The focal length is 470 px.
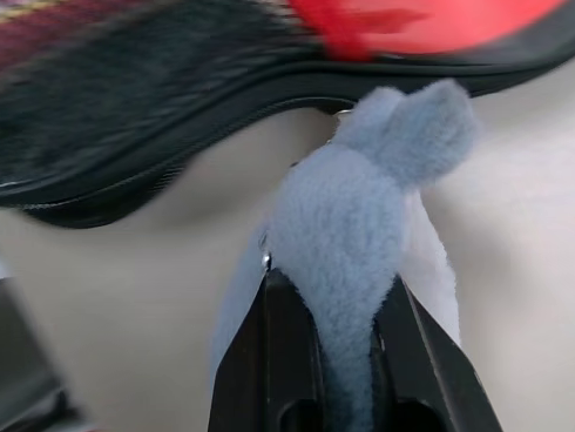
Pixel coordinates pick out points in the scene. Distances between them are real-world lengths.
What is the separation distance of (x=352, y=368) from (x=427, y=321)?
13 millimetres

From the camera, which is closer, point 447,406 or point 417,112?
point 447,406

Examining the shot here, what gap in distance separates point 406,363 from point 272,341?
0.059 ft

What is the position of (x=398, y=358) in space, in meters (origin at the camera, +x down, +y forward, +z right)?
(0.019, 0.061, 0.015)

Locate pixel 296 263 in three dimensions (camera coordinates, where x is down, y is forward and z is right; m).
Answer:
(0.007, 0.072, 0.001)

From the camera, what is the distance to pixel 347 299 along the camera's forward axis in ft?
0.220

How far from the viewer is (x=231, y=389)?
6.1cm

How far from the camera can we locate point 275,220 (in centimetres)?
7.8

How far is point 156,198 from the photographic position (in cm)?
15.3

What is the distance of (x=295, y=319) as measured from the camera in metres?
0.066

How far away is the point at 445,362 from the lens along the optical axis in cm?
6.3

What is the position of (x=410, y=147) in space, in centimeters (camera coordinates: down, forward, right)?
(-1.1, 7.7, 2.0)

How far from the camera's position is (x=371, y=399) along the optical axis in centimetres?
6.4

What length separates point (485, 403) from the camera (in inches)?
2.37

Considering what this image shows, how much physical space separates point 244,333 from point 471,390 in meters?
0.032

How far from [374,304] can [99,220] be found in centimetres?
11.3

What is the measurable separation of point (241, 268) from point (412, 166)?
0.040 metres

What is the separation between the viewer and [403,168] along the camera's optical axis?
77 mm
